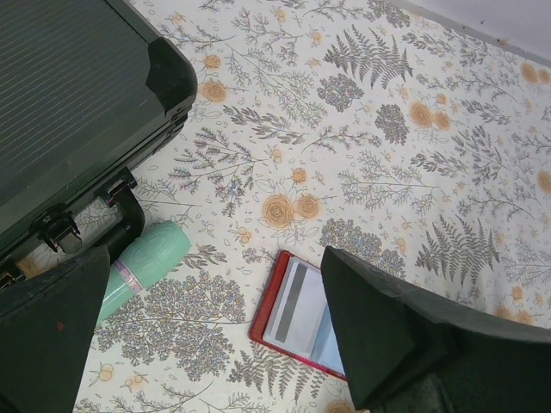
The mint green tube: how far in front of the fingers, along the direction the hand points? Around 4.0 inches to go.
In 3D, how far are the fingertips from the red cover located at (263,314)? About 10.4 inches.
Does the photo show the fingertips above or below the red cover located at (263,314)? The fingertips appear above the red cover located at (263,314) in the photo.
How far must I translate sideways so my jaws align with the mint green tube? Should be 2.4 inches left.
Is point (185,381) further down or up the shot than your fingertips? Point (185,381) is further down in the shot.
